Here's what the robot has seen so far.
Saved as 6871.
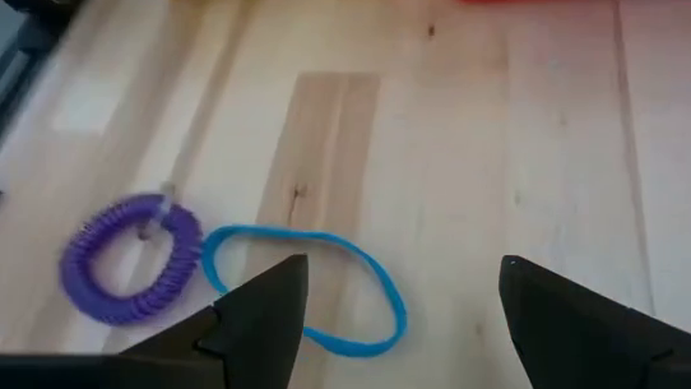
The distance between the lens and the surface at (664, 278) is 12.0 cm.
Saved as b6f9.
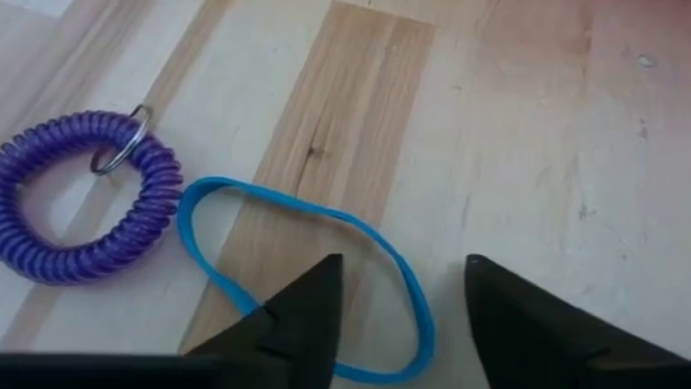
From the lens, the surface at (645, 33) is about 12.4 cm away.
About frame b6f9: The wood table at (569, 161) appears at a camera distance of 11.1 cm.
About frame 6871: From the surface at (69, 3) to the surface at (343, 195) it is 19.9 cm.
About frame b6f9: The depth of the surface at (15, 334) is 10.0 cm.
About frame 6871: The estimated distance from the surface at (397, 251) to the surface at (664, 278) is 8.2 cm.
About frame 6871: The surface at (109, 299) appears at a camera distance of 15.0 cm.
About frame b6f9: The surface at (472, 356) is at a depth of 9.6 cm.
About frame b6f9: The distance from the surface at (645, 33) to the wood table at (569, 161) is 5.3 cm.
